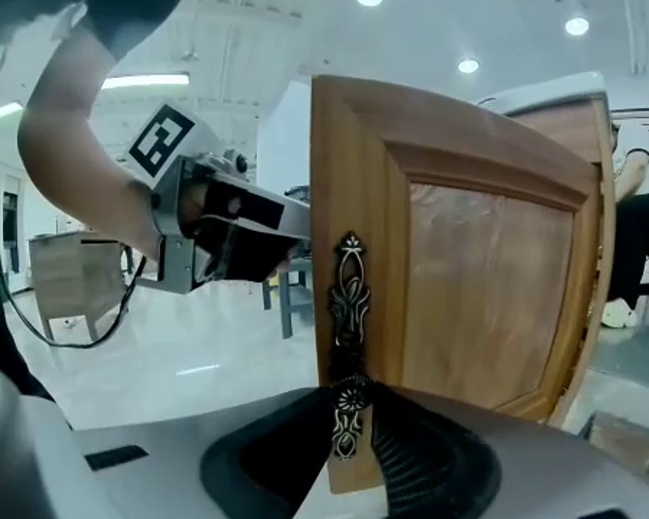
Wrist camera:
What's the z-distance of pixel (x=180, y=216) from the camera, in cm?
15 centimeters

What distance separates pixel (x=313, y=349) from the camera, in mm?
1118 millimeters

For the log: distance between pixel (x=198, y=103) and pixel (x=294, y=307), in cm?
356 centimeters

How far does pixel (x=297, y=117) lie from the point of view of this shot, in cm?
351 centimeters

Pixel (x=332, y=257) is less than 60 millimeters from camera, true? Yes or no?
No

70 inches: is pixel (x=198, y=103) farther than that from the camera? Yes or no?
Yes

